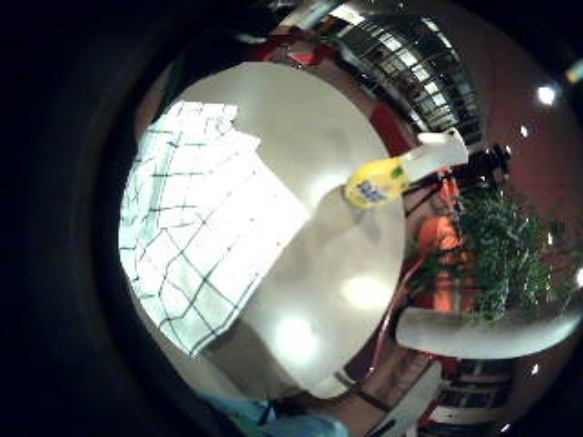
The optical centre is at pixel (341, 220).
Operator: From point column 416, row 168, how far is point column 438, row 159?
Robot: 0.043 m
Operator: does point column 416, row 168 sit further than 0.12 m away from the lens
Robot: yep
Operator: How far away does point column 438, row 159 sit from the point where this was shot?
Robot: 0.199 m
